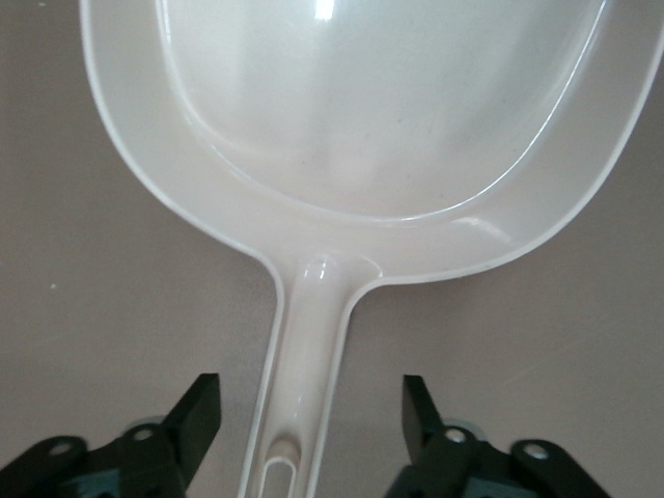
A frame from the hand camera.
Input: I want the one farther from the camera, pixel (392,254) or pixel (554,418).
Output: pixel (554,418)
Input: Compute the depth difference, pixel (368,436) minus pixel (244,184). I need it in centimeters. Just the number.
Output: 4.8
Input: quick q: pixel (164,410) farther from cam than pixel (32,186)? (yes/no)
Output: Yes.
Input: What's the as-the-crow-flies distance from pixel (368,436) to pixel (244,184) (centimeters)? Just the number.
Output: 17.1
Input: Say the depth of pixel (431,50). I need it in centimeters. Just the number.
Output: 18.9
